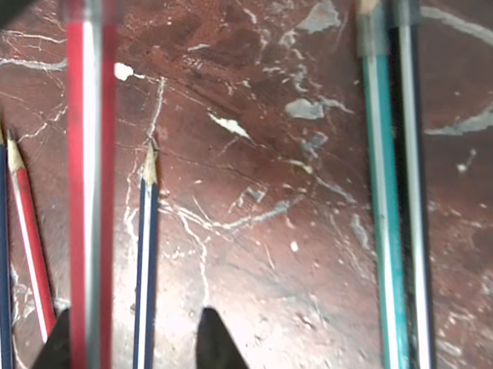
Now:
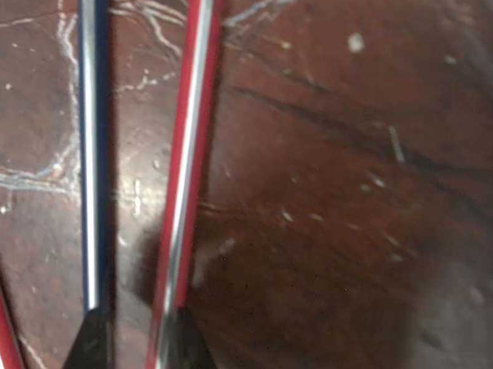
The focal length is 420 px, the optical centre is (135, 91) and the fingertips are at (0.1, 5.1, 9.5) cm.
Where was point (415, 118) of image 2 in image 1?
[325, 291]
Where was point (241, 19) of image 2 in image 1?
[233, 226]
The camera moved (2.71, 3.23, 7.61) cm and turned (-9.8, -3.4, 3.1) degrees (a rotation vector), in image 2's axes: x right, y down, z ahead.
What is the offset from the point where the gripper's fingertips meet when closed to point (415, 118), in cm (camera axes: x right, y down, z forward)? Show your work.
Same point in image 1: (325, 291)
Lens distortion: small, but non-square pixels can throw off triangulation
Depth by eye ≈ 8.1 cm
Right of the camera = (x - centre x) · depth / focal length = (415 - 135) · 8.1 / 420 = 5.4 cm
Down from the camera = (y - centre y) · depth / focal length = (118 - 91) · 8.1 / 420 = 0.5 cm
From the fingertips = (right, down, depth) - fingertips = (5.4, 0.5, 8.1) - (0.1, 5.1, 9.5) = (5.3, -4.6, -1.4) cm
Between the fingers? no
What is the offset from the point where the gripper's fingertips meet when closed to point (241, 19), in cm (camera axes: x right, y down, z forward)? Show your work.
Same point in image 1: (233, 226)
Lens distortion: small, but non-square pixels can throw off triangulation
Depth by eye ≈ 8.9 cm
Right of the camera = (x - centre x) · depth / focal length = (241 - 135) · 8.9 / 420 = 2.2 cm
Down from the camera = (y - centre y) · depth / focal length = (19 - 91) · 8.9 / 420 = -1.5 cm
From the fingertips = (right, down, depth) - fingertips = (2.2, -1.5, 8.9) - (0.1, 5.1, 9.5) = (2.1, -6.6, -0.6) cm
Between the fingers? no
